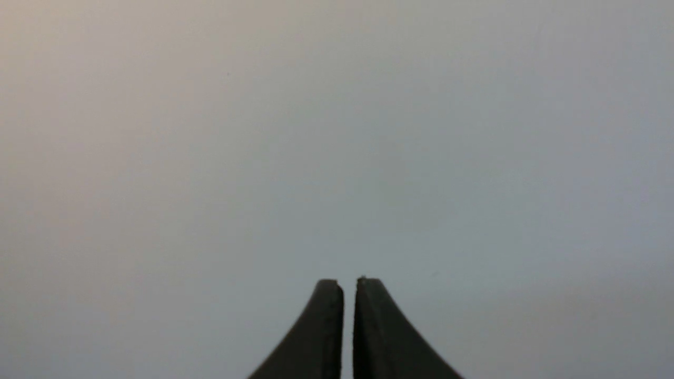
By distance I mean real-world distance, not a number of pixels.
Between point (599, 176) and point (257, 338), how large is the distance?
0.299m

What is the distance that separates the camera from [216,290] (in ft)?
1.348

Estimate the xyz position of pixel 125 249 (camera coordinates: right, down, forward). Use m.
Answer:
(-0.184, 0.046, 0.411)

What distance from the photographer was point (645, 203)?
11.80 inches

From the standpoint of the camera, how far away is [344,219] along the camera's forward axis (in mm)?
352

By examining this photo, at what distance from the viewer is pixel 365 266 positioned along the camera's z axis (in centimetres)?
36.6

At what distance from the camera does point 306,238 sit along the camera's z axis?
1.204ft

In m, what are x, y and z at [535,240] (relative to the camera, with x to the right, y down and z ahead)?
(0.134, 0.031, 0.327)

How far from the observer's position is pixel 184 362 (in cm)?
45.5

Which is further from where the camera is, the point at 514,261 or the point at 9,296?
the point at 9,296

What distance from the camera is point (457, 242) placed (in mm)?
341

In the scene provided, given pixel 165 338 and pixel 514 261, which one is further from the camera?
pixel 165 338

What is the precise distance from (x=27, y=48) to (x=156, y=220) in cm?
15.6

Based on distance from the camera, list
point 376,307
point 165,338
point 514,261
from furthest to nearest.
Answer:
point 165,338 → point 514,261 → point 376,307

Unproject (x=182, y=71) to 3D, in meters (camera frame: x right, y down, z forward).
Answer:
(-0.108, -0.086, 0.329)

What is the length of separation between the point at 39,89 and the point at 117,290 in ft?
0.604

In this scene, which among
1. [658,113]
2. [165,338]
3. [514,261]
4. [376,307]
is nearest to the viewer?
[376,307]

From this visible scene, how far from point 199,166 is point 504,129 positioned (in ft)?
0.717

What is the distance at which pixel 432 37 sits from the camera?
0.280 metres

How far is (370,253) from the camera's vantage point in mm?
360

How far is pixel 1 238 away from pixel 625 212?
1.669ft

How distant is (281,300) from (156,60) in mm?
210

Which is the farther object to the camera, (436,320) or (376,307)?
(436,320)
